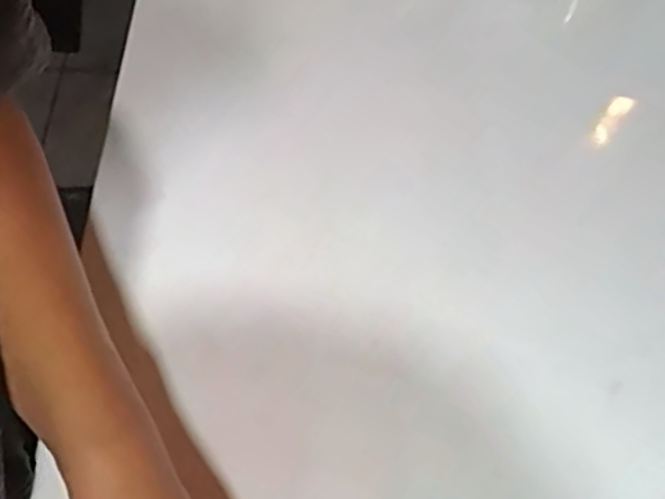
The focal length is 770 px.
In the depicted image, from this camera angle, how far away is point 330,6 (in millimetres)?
862

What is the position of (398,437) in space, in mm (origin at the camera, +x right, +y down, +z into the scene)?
(35, 103, 430)

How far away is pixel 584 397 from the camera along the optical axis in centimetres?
97.3

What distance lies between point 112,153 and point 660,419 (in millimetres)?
722

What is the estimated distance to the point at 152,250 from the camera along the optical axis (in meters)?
0.47

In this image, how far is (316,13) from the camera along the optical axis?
892 mm

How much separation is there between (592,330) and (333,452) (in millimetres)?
619

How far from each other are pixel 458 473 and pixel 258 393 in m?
0.12

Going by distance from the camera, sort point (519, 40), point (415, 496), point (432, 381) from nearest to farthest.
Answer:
point (415, 496)
point (432, 381)
point (519, 40)

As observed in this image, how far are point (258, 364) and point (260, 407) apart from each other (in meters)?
0.03

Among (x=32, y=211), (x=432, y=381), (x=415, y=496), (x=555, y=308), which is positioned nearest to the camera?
(x=32, y=211)

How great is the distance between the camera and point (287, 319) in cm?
47.1

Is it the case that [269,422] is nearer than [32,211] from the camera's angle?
No

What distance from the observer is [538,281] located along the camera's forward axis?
40.04 inches

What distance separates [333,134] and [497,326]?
0.34 metres

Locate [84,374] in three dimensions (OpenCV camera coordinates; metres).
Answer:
(-0.100, 0.050, 0.303)

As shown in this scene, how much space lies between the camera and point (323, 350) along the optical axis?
0.46m

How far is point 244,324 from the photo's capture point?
18.19 inches

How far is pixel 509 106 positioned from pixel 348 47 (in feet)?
0.64

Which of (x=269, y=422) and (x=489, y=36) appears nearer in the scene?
(x=269, y=422)

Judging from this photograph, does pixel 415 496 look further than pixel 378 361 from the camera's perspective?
No

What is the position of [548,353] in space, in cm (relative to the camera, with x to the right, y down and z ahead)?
(26.7, 12.9, 99.7)

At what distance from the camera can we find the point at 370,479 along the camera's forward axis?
41.4 cm
